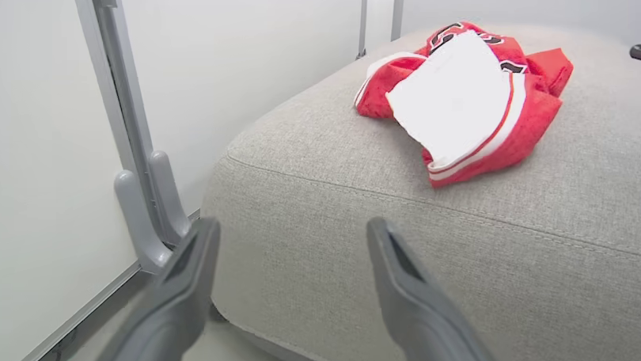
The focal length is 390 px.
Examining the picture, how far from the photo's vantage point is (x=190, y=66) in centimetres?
69.8

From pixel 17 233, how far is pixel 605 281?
0.605 meters

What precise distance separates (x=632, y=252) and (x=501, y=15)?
3.978 feet

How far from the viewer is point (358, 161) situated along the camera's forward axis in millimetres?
372

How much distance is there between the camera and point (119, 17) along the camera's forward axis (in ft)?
1.787

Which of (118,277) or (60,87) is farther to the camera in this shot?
(118,277)

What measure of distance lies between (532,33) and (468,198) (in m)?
0.694

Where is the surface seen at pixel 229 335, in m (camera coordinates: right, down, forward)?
(-0.149, 0.251, 0.611)

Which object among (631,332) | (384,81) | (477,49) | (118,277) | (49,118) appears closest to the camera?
(631,332)

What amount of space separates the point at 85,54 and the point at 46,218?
0.733ft

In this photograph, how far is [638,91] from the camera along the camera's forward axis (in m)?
0.496

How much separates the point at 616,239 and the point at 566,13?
1.173 m

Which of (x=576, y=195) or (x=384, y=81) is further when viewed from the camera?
(x=384, y=81)

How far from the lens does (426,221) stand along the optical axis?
32.3 centimetres

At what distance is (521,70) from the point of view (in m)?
0.383

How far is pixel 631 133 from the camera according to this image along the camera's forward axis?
375 mm

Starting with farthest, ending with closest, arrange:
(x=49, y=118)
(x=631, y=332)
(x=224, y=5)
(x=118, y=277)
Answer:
(x=224, y=5), (x=118, y=277), (x=49, y=118), (x=631, y=332)

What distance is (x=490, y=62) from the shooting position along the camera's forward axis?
350 mm

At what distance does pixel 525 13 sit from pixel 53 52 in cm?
128.7

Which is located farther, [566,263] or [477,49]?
[477,49]

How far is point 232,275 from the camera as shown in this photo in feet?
1.456

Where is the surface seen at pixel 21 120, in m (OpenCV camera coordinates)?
(-0.355, -0.072, 0.442)

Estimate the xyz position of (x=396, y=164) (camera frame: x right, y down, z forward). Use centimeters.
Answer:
(6.9, -1.5, 35.9)
